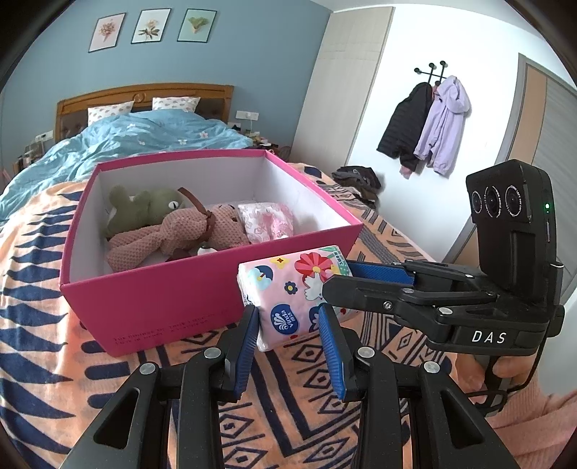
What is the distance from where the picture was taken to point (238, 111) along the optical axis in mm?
1825

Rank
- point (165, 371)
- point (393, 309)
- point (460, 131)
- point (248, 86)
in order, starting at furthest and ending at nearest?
point (248, 86) > point (460, 131) > point (393, 309) > point (165, 371)

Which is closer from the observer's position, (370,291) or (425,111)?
(370,291)

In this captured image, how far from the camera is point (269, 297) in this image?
0.120 m

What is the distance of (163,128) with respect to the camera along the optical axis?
44.41 inches

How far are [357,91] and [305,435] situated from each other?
2156mm

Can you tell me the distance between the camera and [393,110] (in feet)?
4.287

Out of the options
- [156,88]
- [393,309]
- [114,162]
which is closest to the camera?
[393,309]

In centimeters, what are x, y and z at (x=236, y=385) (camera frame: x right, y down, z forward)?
(-1.9, 4.6, 6.5)

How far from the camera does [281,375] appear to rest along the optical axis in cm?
18.5

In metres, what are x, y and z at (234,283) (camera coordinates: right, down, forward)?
(-0.044, 0.025, 0.172)

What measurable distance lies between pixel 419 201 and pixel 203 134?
1587mm

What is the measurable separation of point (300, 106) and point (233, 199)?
2315 millimetres

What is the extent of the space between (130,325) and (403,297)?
7.39 inches

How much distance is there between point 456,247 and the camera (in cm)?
114.3

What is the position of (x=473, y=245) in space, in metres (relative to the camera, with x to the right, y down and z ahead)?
(1.160, -0.045, 1.045)

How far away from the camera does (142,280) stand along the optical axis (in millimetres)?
116

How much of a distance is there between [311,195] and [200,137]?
53.23 inches

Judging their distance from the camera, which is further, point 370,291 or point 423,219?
point 423,219

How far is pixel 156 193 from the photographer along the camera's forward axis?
0.259 m

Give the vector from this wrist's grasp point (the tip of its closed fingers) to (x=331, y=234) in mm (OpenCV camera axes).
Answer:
(40, -52, 78)

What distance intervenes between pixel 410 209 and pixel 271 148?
132.0 cm

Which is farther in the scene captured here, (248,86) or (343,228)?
(248,86)

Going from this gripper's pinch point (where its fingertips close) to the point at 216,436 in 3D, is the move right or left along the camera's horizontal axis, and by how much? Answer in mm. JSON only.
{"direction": "left", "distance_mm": 20}

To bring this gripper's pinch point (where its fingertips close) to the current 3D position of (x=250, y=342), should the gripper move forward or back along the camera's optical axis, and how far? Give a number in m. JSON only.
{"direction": "back", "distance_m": 0.037}

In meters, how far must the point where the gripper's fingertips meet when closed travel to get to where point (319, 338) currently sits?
0.117

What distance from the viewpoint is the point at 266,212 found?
0.270 metres
